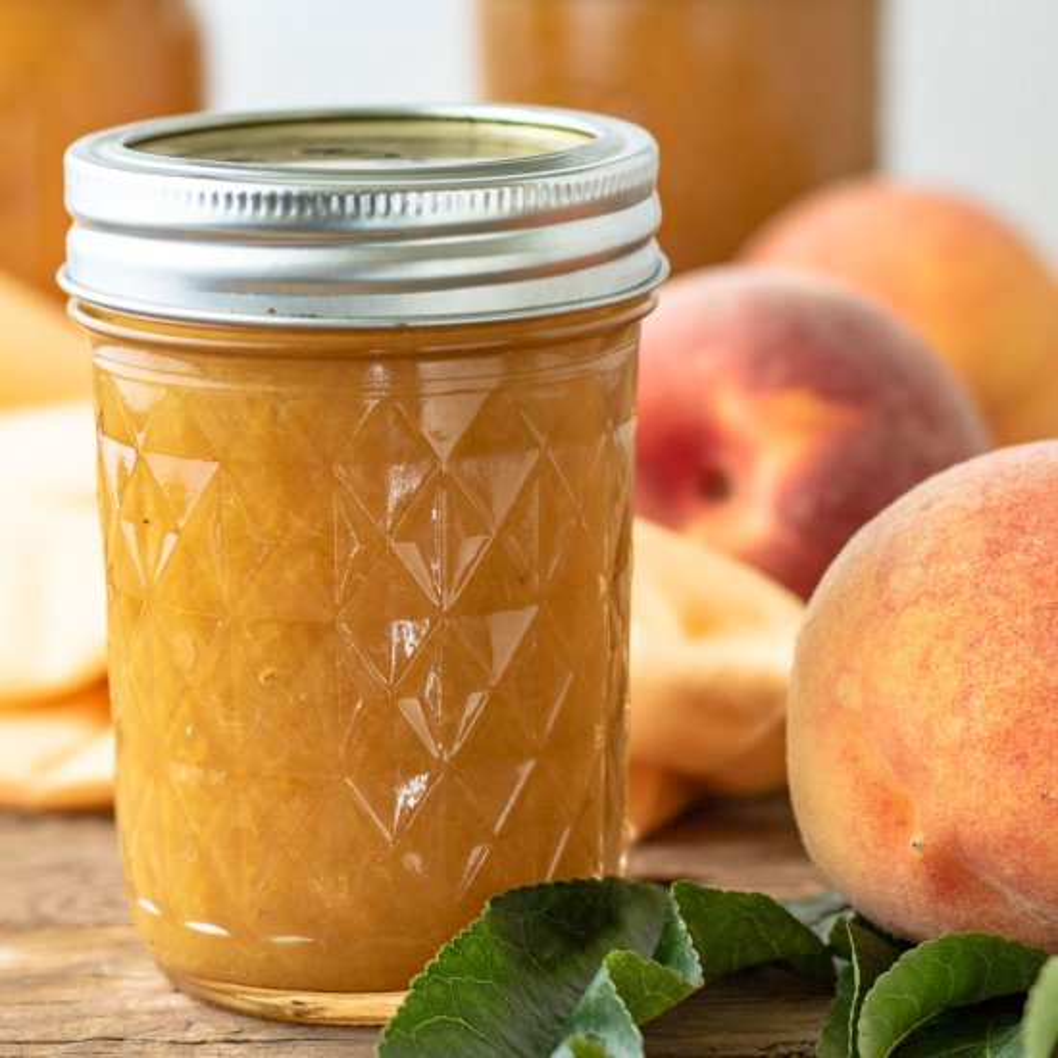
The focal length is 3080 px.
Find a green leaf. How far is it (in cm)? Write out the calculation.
Location: (747, 933)
Opposite edges: (674, 901), (831, 964)
Size in pixels = √((831 − 674)² + (964 − 901)²) = 169 px
True size ≈ 2.2 cm
Distance = focal length × true size ÷ size in pixels = 3080 × 2.2 ÷ 169 = 40.1 cm
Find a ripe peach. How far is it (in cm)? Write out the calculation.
Location: (787, 418)
Opposite edges: (641, 399), (987, 441)
Size in pixels = √((987 − 641)² + (441 − 399)²) = 349 px
True size ≈ 5.8 cm
Distance = focal length × true size ÷ size in pixels = 3080 × 5.8 ÷ 349 = 51.2 cm
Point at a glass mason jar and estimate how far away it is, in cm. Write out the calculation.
Location: (364, 524)
Opposite edges: (333, 1016), (387, 116)
Size in pixels = √((387 − 333)² + (1016 − 116)²) = 902 px
True size ≈ 11.2 cm
Distance = focal length × true size ÷ size in pixels = 3080 × 11.2 ÷ 902 = 38.2 cm
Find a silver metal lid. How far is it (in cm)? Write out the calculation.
Location: (366, 214)
Opposite edges: (77, 220), (654, 208)
Size in pixels = √((654 − 77)² + (220 − 208)²) = 577 px
True size ≈ 6.9 cm
Distance = focal length × true size ÷ size in pixels = 3080 × 6.9 ÷ 577 = 36.8 cm
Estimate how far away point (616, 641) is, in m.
0.408
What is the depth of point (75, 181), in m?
0.379
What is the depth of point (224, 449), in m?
0.377
